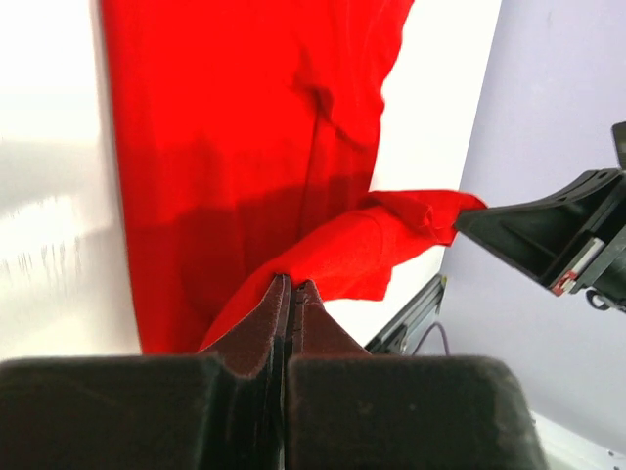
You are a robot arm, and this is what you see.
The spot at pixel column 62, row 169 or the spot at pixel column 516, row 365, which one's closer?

the spot at pixel column 62, row 169

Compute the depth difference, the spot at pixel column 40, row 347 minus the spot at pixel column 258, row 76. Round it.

about -5 centimeters

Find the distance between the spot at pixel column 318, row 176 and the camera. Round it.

about 29 centimeters

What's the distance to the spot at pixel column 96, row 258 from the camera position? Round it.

about 18 centimeters

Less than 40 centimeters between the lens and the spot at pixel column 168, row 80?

yep

